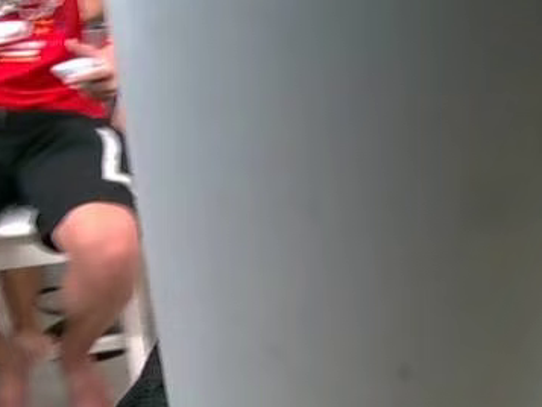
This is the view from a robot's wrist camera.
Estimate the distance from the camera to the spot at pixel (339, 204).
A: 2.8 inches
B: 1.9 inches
B: 1.9 inches

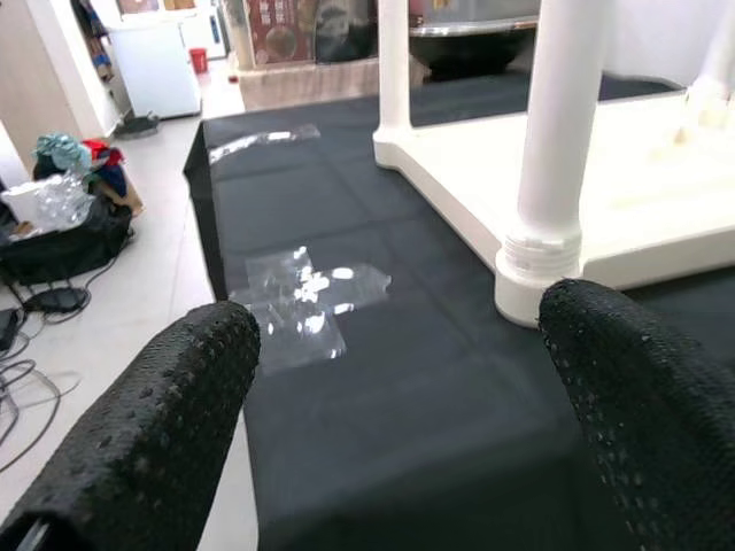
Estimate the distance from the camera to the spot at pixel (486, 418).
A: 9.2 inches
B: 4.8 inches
A: 9.2 inches

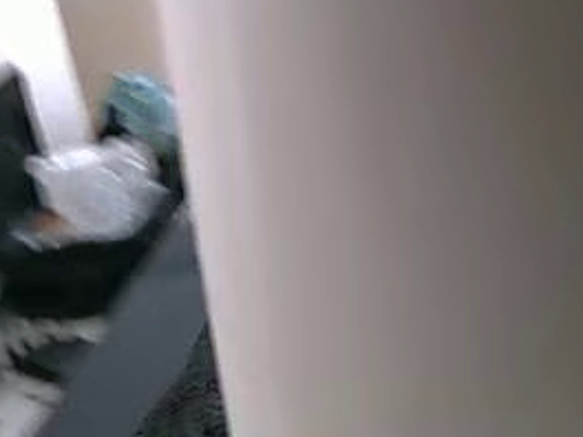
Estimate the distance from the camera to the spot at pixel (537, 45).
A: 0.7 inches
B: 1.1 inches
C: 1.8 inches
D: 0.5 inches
C: 1.8 inches

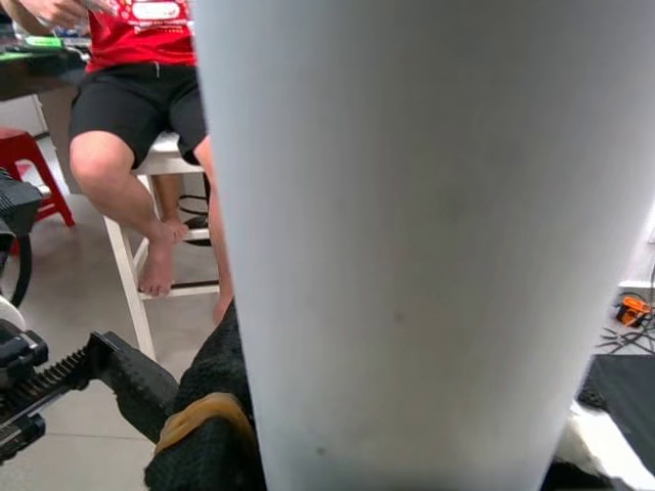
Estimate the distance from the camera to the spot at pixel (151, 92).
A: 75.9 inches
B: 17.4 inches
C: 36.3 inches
C: 36.3 inches

